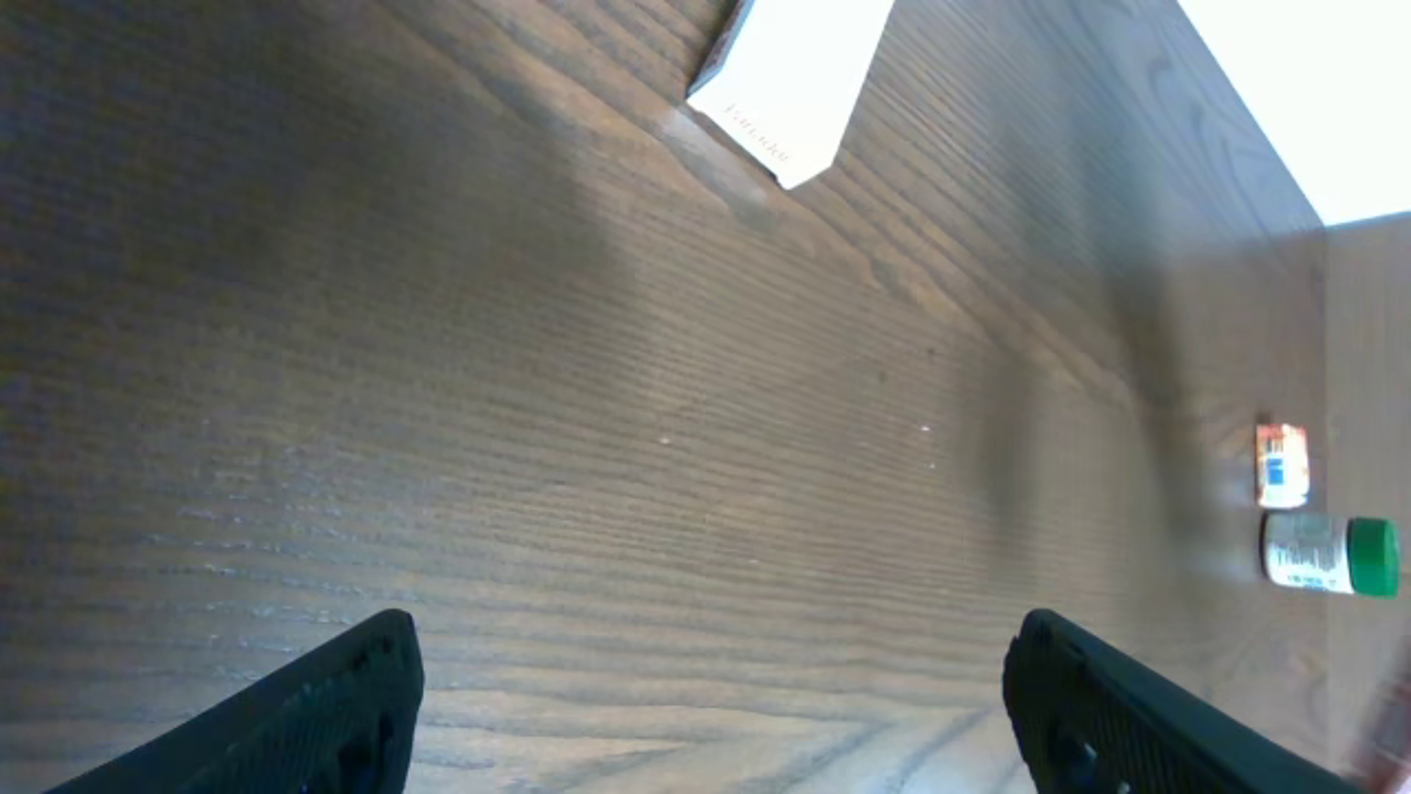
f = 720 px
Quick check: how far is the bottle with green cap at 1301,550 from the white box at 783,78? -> about 67.7 centimeters
